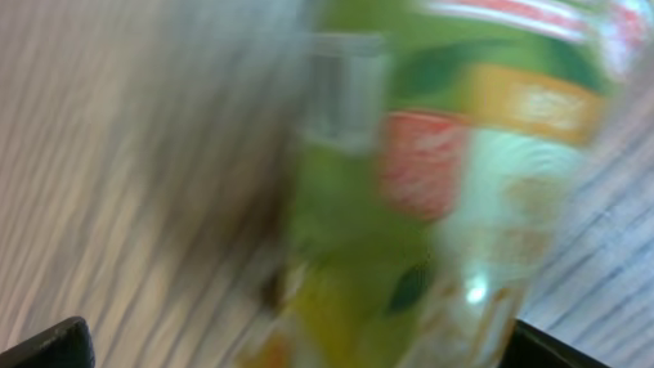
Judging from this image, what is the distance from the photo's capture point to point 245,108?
0.411ft

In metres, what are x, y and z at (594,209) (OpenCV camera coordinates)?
(0.077, 0.007, 0.127)

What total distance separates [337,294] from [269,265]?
61 millimetres

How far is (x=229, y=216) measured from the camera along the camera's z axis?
0.14 meters

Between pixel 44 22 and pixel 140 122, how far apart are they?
4.2cm

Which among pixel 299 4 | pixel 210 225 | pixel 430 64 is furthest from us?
pixel 210 225

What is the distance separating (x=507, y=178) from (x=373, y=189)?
2.2 cm

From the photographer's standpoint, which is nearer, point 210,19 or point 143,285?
point 210,19

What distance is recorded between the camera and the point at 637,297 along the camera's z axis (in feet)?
0.44

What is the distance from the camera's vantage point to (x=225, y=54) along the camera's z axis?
121mm

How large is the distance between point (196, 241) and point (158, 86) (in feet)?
0.17

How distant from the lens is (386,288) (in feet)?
0.26

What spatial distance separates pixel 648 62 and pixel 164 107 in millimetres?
134

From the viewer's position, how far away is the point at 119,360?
0.16m

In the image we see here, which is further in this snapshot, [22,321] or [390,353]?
[22,321]

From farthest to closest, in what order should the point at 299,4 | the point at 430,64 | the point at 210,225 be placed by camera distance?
the point at 210,225
the point at 299,4
the point at 430,64

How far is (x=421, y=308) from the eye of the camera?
0.248 feet

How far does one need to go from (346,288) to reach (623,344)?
112mm

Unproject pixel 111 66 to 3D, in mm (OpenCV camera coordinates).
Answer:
(-67, -37, 124)

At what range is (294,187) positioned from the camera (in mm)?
132

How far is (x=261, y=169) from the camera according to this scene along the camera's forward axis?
13.1 centimetres

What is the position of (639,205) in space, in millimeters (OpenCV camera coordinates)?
(89, 6, 126)

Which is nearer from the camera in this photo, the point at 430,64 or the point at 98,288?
the point at 430,64
